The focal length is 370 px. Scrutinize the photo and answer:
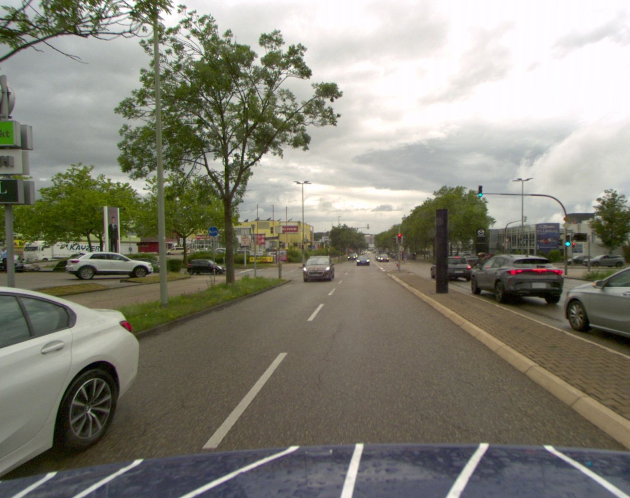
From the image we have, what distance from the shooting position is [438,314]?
937cm

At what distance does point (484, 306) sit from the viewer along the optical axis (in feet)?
33.0

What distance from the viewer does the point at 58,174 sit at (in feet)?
114

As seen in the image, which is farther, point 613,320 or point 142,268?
point 142,268

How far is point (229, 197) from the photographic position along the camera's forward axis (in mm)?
15778

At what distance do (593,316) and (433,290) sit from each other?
888 centimetres

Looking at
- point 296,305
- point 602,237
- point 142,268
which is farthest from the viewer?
point 602,237

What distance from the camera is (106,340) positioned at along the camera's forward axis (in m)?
3.82

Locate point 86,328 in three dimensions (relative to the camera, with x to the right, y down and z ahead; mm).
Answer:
(-2092, 748, 3726)

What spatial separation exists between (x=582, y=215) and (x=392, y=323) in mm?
85630

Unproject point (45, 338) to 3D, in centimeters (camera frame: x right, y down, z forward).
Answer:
(-224, 77, 342)

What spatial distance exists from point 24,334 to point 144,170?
42.5 feet

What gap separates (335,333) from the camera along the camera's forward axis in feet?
25.7

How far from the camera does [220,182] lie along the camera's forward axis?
62.6ft

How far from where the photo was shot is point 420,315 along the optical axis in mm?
9589

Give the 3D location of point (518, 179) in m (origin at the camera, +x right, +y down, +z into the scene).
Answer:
(24.08, -8.14, 40.79)

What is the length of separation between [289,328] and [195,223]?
4263 centimetres

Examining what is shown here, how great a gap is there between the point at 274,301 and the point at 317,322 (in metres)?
5.15

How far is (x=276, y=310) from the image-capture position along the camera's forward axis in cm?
1188

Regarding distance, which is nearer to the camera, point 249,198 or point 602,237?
point 249,198

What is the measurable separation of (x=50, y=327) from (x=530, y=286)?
10.6 m

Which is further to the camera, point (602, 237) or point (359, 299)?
point (602, 237)

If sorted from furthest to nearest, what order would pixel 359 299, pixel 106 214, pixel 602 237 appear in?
1. pixel 602 237
2. pixel 106 214
3. pixel 359 299
